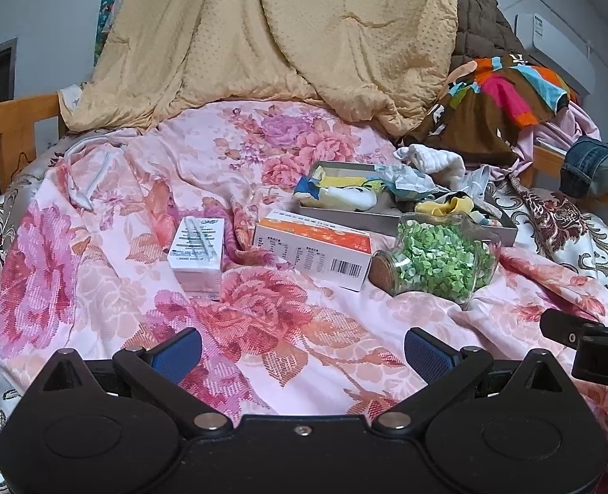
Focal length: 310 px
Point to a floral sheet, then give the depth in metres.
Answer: 300,343, 0.22 m
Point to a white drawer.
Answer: This photo doesn't show any white drawer.
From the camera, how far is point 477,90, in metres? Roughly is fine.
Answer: Point 477,90 sits about 0.62 m away.
